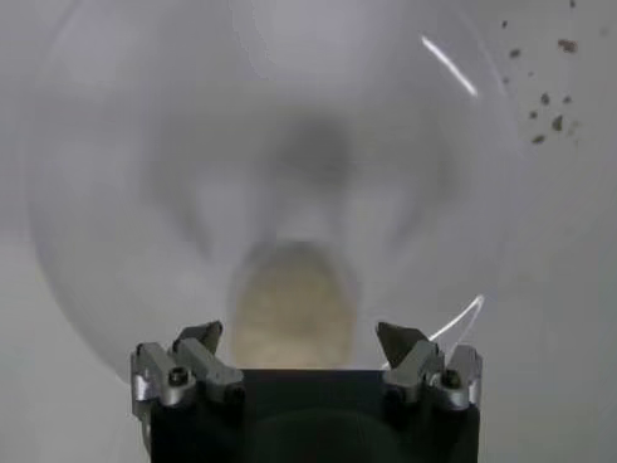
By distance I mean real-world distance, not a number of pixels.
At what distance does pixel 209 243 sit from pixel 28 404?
167 mm

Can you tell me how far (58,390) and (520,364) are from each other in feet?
1.12

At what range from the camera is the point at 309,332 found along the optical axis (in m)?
0.29

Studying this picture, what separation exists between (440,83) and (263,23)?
0.418 feet

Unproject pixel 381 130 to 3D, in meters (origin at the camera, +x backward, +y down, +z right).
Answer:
(-0.292, -0.071, 0.050)

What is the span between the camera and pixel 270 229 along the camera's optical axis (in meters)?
0.28

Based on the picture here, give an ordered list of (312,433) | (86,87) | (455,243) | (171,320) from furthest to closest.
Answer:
(455,243) → (171,320) → (86,87) → (312,433)

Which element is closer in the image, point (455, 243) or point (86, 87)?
point (86, 87)

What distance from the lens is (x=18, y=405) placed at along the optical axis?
0.875 ft

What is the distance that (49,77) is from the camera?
235 millimetres

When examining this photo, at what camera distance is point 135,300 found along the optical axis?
0.27 m

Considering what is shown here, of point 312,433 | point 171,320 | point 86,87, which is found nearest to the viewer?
point 312,433

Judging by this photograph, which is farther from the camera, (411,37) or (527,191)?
(527,191)

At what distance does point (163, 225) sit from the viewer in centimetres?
27.1

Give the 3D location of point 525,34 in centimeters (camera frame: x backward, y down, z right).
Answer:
(-30.9, -14.3, 15.8)

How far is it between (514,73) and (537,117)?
1.44 inches

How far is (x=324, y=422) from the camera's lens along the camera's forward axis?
5.40 inches

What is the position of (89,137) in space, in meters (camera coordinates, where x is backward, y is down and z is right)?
(-0.252, -0.059, -0.139)

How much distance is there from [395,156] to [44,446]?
1.042ft

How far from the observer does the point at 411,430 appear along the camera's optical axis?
0.14 metres

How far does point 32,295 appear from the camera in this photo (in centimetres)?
26.4

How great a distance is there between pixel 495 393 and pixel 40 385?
1.094 ft

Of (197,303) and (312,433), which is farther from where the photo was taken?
(197,303)
